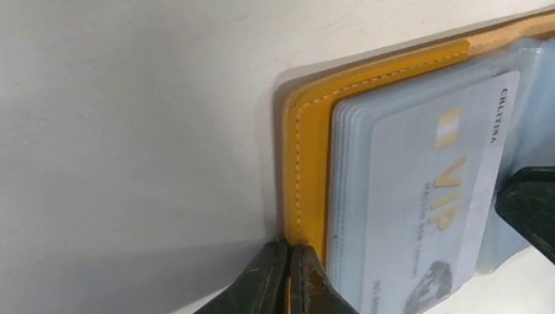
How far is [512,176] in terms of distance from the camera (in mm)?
177

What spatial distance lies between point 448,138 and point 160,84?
3.15 inches

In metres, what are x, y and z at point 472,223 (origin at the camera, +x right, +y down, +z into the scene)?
(0.065, 0.022, 0.173)

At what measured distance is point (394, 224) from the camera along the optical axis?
0.15m

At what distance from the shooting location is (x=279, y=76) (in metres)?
0.12

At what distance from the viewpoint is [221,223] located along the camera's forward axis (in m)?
0.13

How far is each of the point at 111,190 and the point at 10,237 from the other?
21 mm

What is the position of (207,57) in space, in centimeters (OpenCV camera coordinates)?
(-1.4, -2.0, 11.1)

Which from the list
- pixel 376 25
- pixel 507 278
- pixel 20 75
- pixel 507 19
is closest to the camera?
pixel 20 75

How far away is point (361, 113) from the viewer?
4.98 inches

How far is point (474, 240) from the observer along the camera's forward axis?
18.0cm

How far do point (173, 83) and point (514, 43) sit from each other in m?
0.10

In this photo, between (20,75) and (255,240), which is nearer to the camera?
(20,75)

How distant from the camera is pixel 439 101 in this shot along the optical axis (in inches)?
5.42

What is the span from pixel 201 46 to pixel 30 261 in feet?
0.19

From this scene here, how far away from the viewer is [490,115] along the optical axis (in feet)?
0.49

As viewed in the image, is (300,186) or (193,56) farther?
(300,186)

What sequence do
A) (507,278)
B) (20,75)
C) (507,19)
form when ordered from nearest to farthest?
(20,75)
(507,19)
(507,278)

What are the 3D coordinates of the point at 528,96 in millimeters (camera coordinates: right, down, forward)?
(77, -18, 160)

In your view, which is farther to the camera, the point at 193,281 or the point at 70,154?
the point at 193,281

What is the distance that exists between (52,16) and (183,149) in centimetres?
3.7

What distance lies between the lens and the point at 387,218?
149 millimetres
